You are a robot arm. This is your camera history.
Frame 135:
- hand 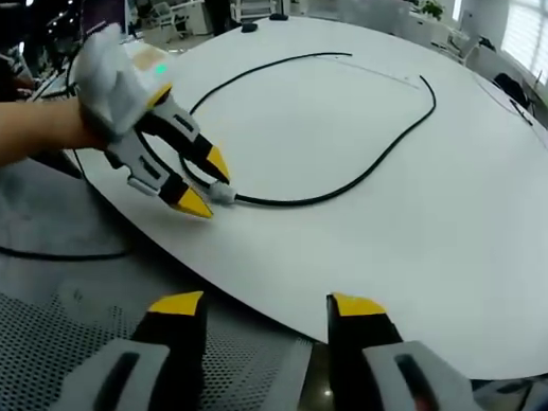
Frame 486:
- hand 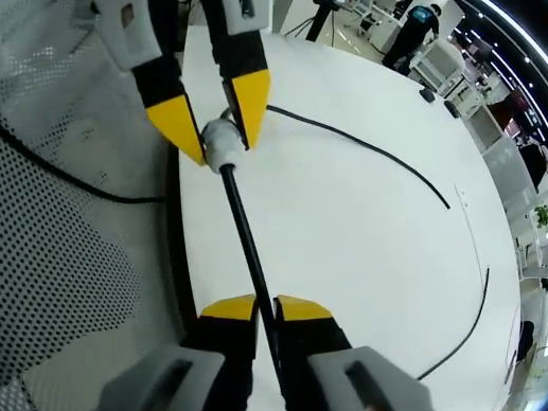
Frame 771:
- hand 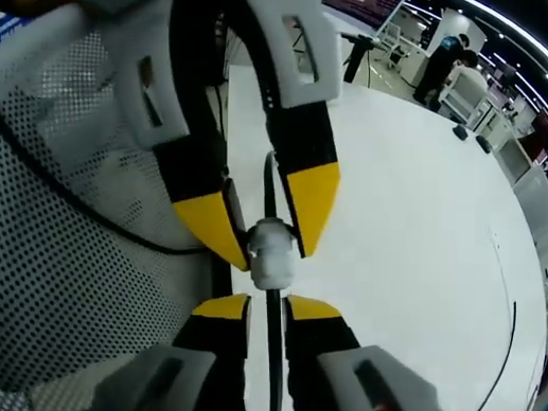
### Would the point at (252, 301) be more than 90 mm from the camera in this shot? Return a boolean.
True

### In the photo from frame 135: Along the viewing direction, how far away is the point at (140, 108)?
The point at (140, 108) sits about 128 mm away.

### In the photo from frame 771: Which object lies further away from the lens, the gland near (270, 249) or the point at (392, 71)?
The point at (392, 71), it's more distant.

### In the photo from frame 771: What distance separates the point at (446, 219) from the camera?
Maybe 318 mm.

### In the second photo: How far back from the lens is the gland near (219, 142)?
108 mm or so.

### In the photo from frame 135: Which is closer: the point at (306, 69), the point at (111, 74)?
It looks like the point at (111, 74) is nearer.

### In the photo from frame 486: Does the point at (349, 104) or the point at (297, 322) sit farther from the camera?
The more distant is the point at (349, 104).

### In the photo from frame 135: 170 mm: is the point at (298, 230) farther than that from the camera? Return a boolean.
True

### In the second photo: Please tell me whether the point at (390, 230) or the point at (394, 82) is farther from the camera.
Probably the point at (394, 82).

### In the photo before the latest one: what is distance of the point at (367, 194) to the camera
The depth is 288 mm.

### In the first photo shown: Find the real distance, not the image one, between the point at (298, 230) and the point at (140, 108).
Approximately 192 mm.

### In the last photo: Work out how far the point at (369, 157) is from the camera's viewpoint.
Looks like 347 mm.

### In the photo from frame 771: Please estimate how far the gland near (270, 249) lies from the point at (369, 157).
Roughly 318 mm.

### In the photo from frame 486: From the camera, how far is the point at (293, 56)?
The camera is 388 mm from the point at (293, 56).

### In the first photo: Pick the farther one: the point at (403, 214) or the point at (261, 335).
The point at (403, 214).

